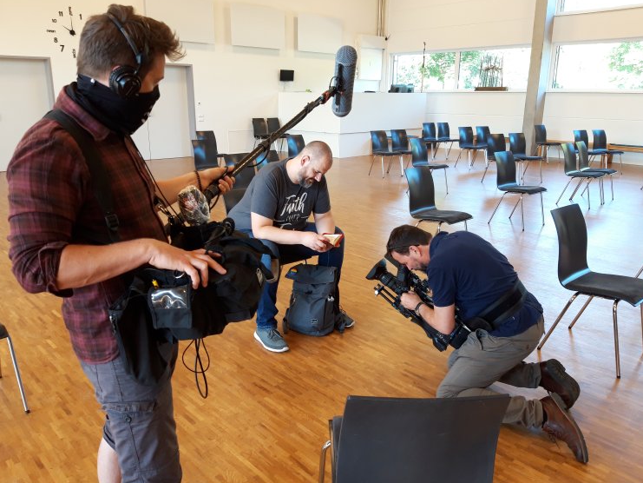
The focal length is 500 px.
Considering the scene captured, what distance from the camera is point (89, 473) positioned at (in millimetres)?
2077

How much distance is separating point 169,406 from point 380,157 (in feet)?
36.9

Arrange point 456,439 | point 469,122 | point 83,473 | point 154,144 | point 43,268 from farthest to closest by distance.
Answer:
point 469,122 → point 154,144 → point 83,473 → point 456,439 → point 43,268

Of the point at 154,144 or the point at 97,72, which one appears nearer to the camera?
the point at 97,72

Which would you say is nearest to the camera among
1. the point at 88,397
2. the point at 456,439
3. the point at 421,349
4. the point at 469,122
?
the point at 456,439

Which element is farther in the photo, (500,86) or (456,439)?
(500,86)

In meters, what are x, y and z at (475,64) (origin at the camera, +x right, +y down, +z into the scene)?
(4.14, -4.76, 13.51)

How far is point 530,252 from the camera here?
499 cm

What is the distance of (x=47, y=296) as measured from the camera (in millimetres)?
3858

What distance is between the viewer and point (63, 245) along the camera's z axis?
105cm

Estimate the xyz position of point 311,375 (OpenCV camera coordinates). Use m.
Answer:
(-0.05, 0.75, 2.82)

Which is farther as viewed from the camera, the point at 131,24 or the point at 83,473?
the point at 83,473

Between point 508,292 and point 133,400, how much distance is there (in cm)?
167

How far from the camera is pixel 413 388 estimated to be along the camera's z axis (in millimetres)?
2708

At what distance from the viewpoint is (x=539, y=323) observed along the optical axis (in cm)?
239

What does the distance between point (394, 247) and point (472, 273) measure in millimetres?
407

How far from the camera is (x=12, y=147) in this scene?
9912 millimetres

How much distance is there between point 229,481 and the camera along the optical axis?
2.04m

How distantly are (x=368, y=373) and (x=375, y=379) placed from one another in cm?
6

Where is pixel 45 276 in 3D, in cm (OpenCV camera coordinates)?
(-57, 7, 103)

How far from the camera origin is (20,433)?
2.30 metres

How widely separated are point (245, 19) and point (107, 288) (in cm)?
1217

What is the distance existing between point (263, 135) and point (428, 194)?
8.15 meters
